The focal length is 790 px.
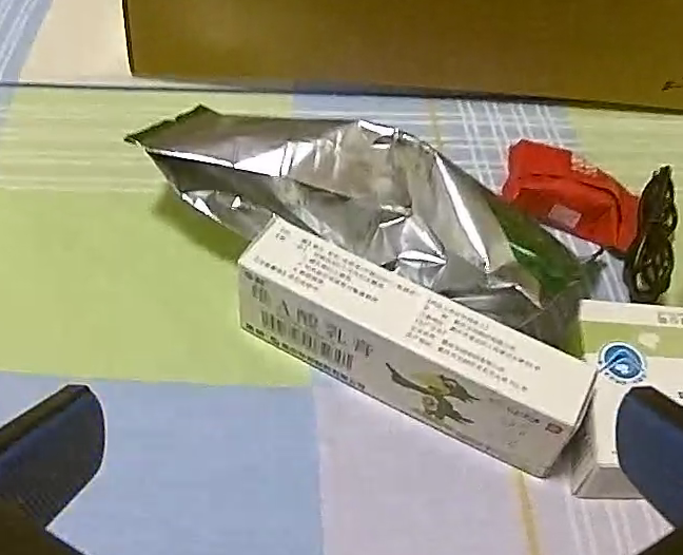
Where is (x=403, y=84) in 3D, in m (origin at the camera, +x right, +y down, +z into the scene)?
(0.032, -0.100, 0.399)

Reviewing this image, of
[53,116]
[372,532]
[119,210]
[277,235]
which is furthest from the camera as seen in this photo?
[53,116]

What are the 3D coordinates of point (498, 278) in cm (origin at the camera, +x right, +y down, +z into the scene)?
(5.6, 0.1, 27.7)

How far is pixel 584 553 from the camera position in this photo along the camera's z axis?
251 mm

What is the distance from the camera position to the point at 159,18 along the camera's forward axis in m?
0.362

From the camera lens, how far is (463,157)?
37.9cm

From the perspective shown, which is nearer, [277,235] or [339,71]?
[277,235]

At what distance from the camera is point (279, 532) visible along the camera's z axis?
250 millimetres

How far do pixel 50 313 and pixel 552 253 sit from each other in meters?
0.199

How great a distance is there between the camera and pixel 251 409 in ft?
0.916

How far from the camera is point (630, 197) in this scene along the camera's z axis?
14.27 inches

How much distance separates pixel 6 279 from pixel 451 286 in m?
0.179

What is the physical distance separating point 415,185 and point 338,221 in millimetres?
33

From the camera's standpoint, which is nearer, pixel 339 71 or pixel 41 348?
pixel 41 348

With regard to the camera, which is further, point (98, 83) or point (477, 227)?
point (98, 83)

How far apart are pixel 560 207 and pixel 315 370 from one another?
0.134 meters

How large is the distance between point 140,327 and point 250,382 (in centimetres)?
4.9

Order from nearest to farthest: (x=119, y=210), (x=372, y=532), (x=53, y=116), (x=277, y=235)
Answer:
(x=372, y=532), (x=277, y=235), (x=119, y=210), (x=53, y=116)

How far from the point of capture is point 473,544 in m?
0.252

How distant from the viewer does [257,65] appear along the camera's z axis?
1.270 feet

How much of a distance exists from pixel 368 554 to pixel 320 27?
0.244 m

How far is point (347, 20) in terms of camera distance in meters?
0.365

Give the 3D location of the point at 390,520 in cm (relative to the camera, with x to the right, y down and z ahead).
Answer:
(1.6, 8.2, 25.6)
